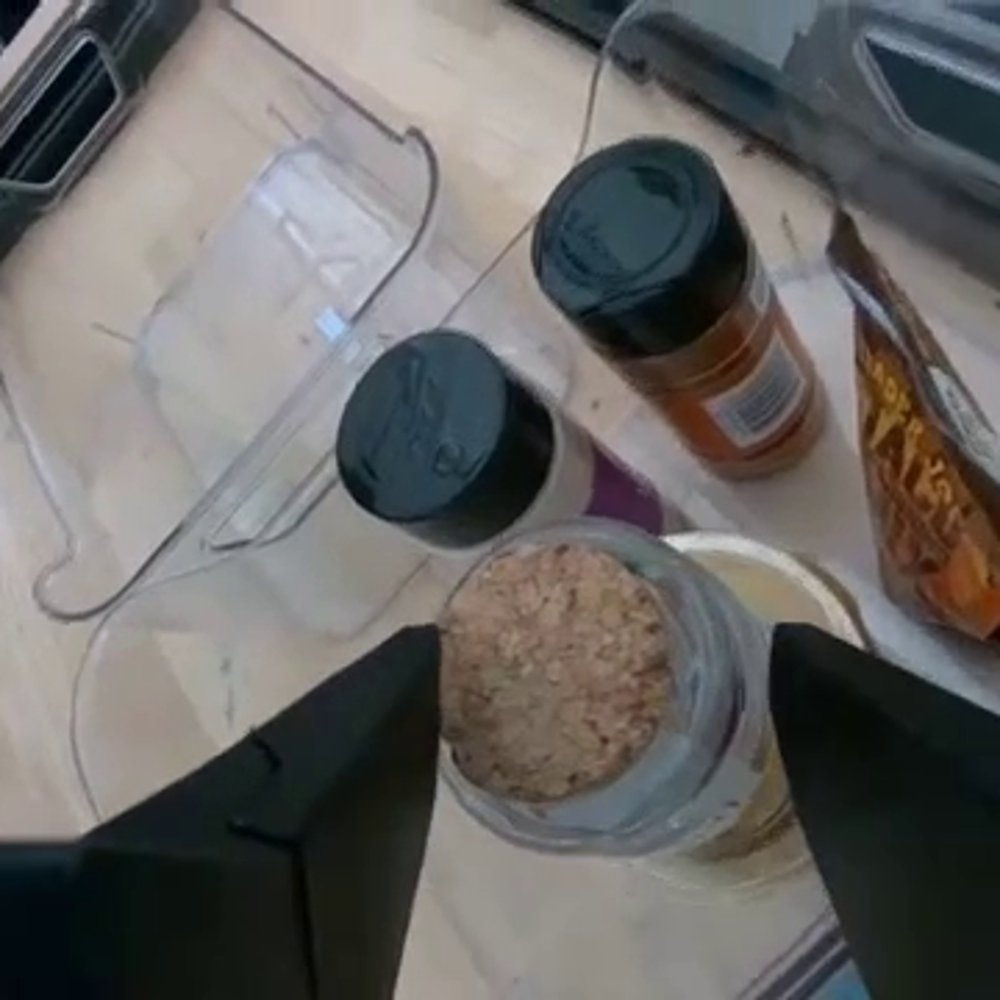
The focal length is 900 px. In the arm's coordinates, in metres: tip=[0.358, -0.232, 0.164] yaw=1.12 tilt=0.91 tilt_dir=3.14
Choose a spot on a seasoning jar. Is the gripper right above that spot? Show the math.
Seasoning jar: pixel (645, 259)
Spot straight below the gripper: (605, 656)
Offset right in the image ≈ -0.006 m (measured parallel to the ground, though from here the point appears right of the landing spot)
Offset up in the image ≈ 0.096 m
Image right, in the arm's axes = (cos(yaw), sin(yaw)) = (cos(1.12), sin(1.12)) = (0.436, 0.900)
Image up, in the arm's axes = (-sin(yaw), cos(yaw)) = (-0.900, 0.436)
Move = offset right × image right + offset up × image up = -0.006 × (0.436, 0.900) + 0.096 × (-0.900, 0.436) = (-0.089, 0.036) m
Goal = tip + move = (0.358, -0.232) + (-0.089, 0.036) = (0.269, -0.196) m
Distance to move = √((-0.089)² + 0.036²) = 0.096 m
Lined up (within 0.02 m)? 0.096 ≥ 0.02, so no
